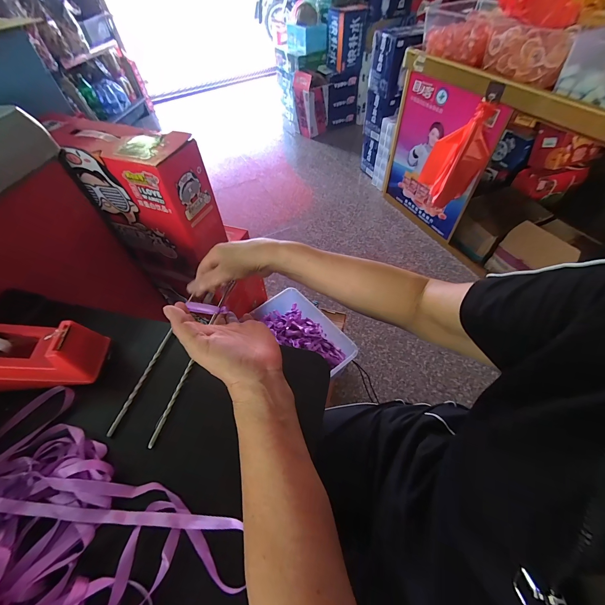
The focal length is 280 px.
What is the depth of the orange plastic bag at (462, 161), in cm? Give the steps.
Edges: (496, 104), (426, 187)
Physical size ≈ 46.6 cm
Size in the image = √((496 − 426)² + (187 − 104)²) = 109 px
Distance from the camera = focal length × physical size / size in the image = 280 × 46.6 / 109 = 119.7 cm
